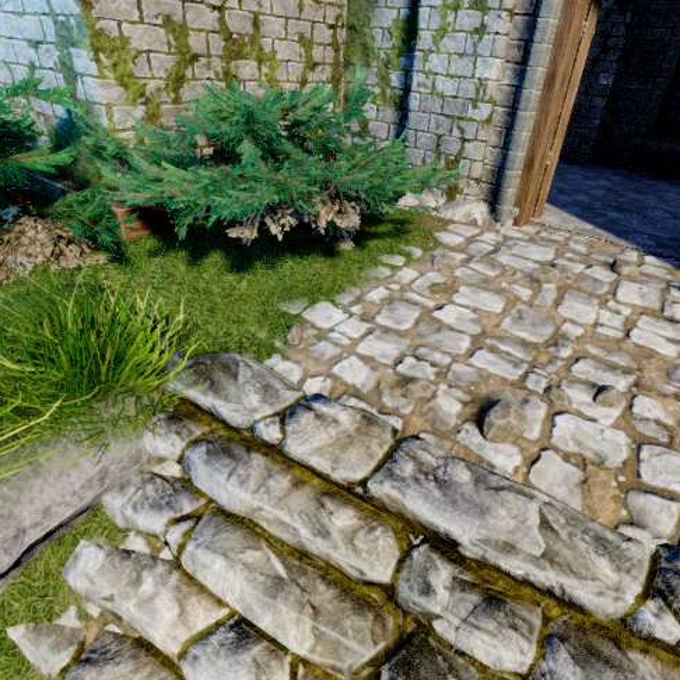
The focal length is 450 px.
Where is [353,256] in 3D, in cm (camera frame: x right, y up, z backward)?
(14, 78, -423)

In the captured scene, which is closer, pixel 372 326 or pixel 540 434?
pixel 540 434

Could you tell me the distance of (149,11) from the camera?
3787 millimetres

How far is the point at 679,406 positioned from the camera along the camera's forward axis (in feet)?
8.65

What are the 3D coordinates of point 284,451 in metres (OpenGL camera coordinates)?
(-0.31, -0.64, -2.59)

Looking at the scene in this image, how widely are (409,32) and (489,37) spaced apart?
1.05m

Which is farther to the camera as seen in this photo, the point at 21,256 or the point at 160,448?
the point at 21,256

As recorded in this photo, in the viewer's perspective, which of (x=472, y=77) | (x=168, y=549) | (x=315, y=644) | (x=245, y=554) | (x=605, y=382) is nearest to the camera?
(x=315, y=644)

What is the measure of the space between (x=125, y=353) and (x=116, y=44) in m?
2.52

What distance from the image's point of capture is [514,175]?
454cm

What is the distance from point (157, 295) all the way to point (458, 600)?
311 centimetres

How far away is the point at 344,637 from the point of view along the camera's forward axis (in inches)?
80.8

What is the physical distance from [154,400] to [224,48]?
3423 mm

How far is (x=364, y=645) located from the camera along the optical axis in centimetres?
202

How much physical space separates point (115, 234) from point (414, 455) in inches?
132

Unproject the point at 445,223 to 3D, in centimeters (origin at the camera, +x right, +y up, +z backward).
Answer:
(119, 129, -491)

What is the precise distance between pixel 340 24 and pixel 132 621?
6.02 metres

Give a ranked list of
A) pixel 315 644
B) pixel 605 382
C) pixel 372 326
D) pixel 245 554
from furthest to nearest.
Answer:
pixel 372 326 > pixel 605 382 > pixel 245 554 > pixel 315 644

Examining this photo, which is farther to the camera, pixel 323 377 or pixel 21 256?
pixel 21 256

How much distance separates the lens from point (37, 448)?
7.81 ft

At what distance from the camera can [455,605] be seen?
1.96m

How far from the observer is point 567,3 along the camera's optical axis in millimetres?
3867

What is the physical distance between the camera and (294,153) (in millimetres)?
3941
